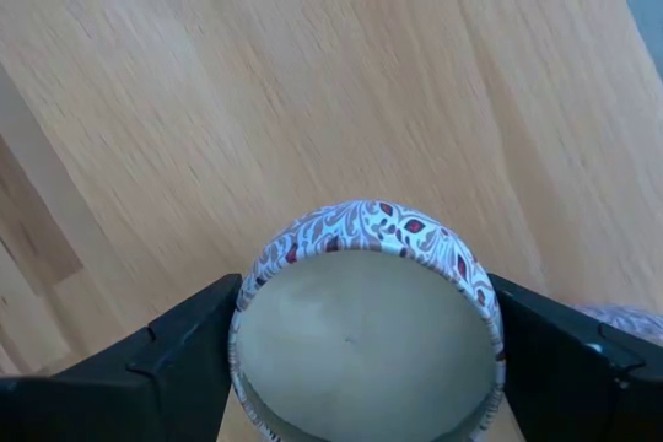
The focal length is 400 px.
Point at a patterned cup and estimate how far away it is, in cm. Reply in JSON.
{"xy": [366, 324], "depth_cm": 8.6}
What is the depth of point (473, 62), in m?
0.133
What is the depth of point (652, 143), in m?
0.136
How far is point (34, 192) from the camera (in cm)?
28.7
